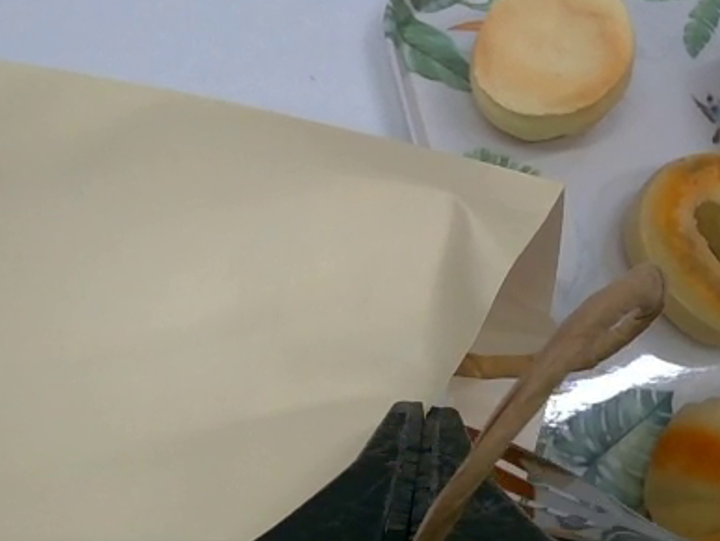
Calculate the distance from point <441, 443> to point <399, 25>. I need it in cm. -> Looks like 32.5 cm.
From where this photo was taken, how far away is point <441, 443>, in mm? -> The camera is 116 mm from point <441, 443>.
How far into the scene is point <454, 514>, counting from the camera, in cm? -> 8.6 cm from the camera.
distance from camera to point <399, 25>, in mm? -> It's roughly 400 mm from the lens.
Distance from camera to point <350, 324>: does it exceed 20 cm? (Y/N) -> Y
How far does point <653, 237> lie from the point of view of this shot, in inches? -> Depth: 12.7 in.
